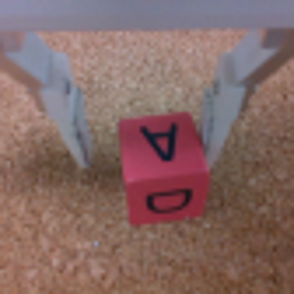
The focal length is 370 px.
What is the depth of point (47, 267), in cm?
16.5
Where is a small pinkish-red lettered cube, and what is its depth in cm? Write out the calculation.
Location: (166, 169)
Opposite edges: (123, 173), (203, 163)
Apparent size = sqrt((203 - 123)^2 + (173 - 163)^2) = 81 px
Actual size: about 3.6 cm
Depth = focal length * actual size / apparent size = 370 * 3.6 / 81 = 16.4 cm
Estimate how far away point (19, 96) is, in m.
0.228
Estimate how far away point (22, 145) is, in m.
0.205
